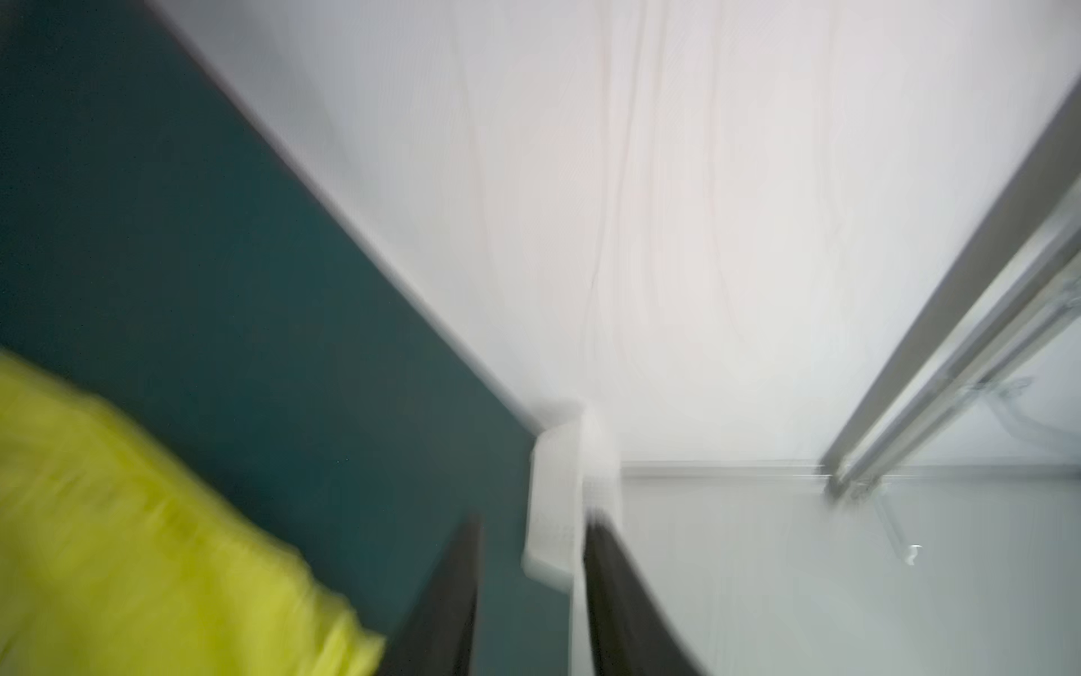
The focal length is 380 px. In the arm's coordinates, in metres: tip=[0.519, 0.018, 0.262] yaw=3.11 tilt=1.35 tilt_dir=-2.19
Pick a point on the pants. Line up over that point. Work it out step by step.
Pants: pixel (147, 528)
Where the gripper would land: (74, 540)
Error right in the image ≈ 0.024 m
Error up in the image ≈ 0.005 m
Image right, in the arm's axes = (cos(yaw), sin(yaw)) = (cos(3.11), sin(3.11)) = (-1.000, 0.032)
Image up, in the arm's axes = (-sin(yaw), cos(yaw)) = (-0.032, -1.000)
Move = error right × image right + error up × image up = 0.024 × (-1.000, 0.032) + 0.005 × (-0.032, -1.000) = (-0.024, -0.004) m
Goal = tip + move = (0.519, 0.018) + (-0.024, -0.004) = (0.495, 0.014) m
Distance to move = √((-0.024)² + (-0.004)²) = 0.024 m
Lined up to begin with (within 0.02 m)? 0.024 ≥ 0.02, so no
